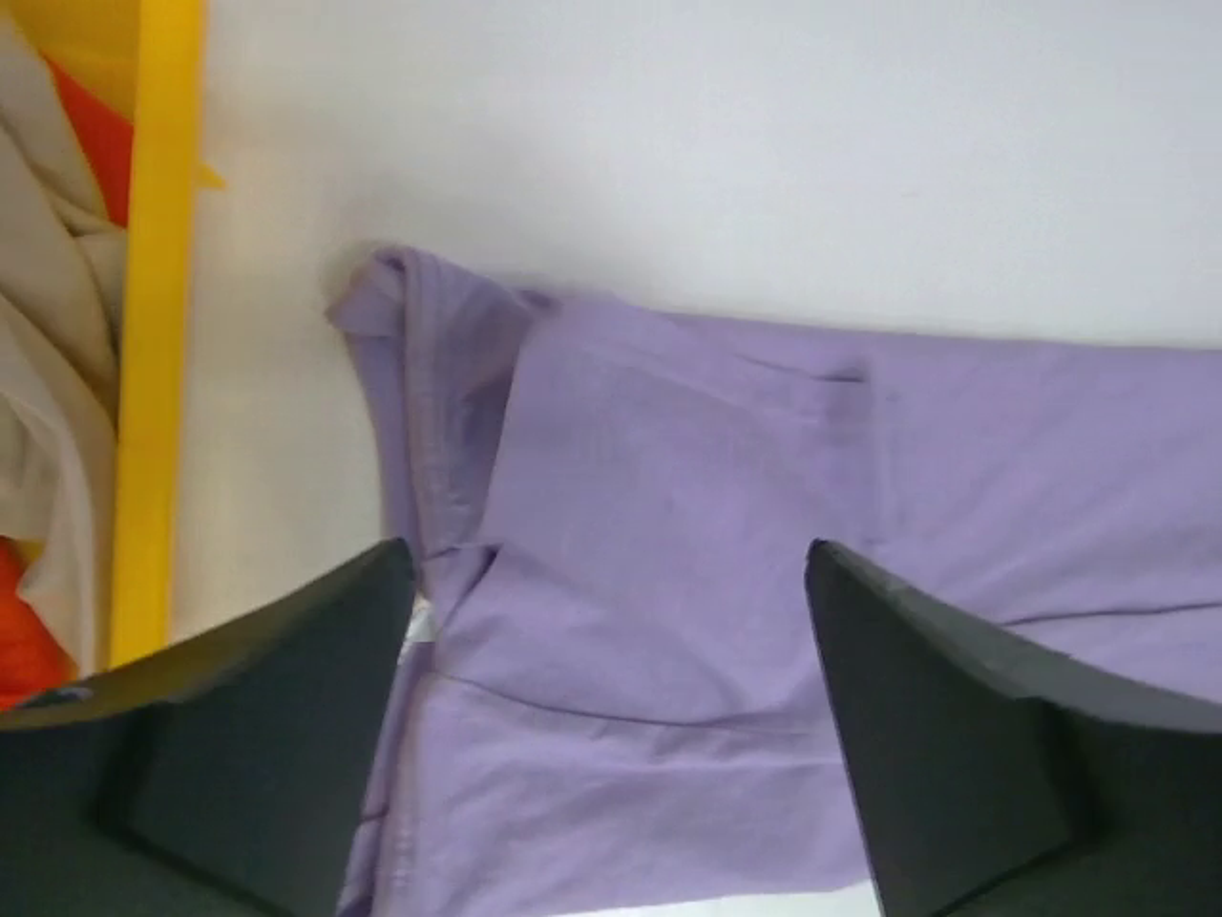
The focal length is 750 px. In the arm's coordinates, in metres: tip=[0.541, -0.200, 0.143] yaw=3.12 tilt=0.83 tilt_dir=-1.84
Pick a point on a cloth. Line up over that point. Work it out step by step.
Cloth: at (62, 253)
Where the gripper would land: (528, 487)
Gap right in the picture ≈ -0.121 m
Gap up in the picture ≈ 0.067 m
Picture right, in the arm's axes = (cos(yaw), sin(yaw)) = (cos(3.12), sin(3.12)) = (-1.000, 0.022)
Picture up, in the arm's axes = (-sin(yaw), cos(yaw)) = (-0.022, -1.000)
Move = gap right * picture right + gap up * picture up = -0.121 * (-1.000, 0.022) + 0.067 * (-0.022, -1.000) = (0.120, -0.070) m
New position = tip + move = (0.541, -0.200) + (0.120, -0.070) = (0.661, -0.270) m
Length of the move = sqrt(0.120^2 + (-0.070)^2) = 0.139 m
Lined up before moving (within 0.02 m)? 0.139 >= 0.02, so no
